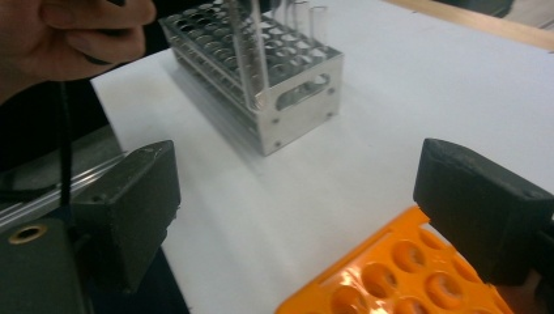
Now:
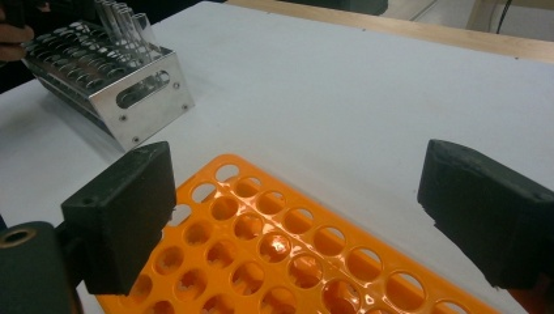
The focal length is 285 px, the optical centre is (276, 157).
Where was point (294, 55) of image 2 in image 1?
[456, 72]
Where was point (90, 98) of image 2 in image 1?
[255, 97]
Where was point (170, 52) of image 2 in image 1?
[338, 55]
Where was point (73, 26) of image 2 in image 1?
[217, 3]
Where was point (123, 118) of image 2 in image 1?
[275, 121]
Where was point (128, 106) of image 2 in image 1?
[282, 108]
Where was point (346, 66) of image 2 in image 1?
[532, 98]
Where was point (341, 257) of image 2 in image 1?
out of view
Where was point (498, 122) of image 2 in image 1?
out of view
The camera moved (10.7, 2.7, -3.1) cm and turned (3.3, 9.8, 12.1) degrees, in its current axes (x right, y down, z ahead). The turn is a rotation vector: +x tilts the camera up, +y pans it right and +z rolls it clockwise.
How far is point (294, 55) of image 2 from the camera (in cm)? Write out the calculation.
Match in image 1: (456, 72)
Lens distortion: small
Without the rotation = (456, 72) rotated by (-3.3, -9.8, -12.1) degrees = (374, 68)
Shift in x = 374 - 294 = 80 px
Pixels from centre = 374 - 276 = 98 px
Depth = (focal length * move right - pixels from centre * move ahead) / shift = (285 * 10.7 - 98 * (-3.1)) / 80 = (3049.5 - (-303.8)) / 80 = 3353.3 / 80 = 41.9 cm
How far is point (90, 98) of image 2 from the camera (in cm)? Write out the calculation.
Match in image 1: (255, 97)
Lens distortion: small
Without the rotation = (255, 97) rotated by (-3.3, -9.8, -12.1) degrees = (195, 123)
Shift in x = 195 - 90 = 105 px
Pixels from centre = 195 - 276 = -81 px
Depth = (focal length * move right - pixels from centre * move ahead) / shift = (285 * 10.7 - (-81) * (-3.1)) / 105 = (3049.5 - 251.1) / 105 = 2798.4 / 105 = 26.7 cm
